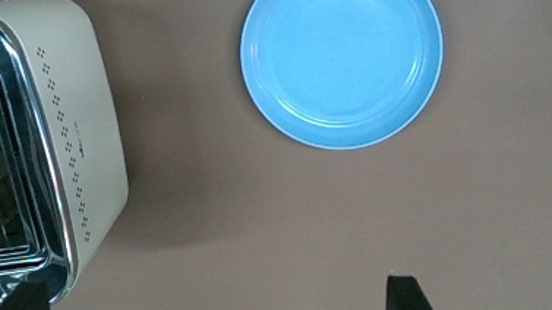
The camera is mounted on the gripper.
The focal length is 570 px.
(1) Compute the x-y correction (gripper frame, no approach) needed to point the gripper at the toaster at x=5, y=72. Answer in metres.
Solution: Left by 0.174 metres / up by 0.042 metres
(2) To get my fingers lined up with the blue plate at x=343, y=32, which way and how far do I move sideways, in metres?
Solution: Right by 0.096 metres
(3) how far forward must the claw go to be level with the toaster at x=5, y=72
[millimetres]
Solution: 251 millimetres
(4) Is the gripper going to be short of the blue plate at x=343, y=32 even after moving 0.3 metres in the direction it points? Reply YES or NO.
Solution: YES
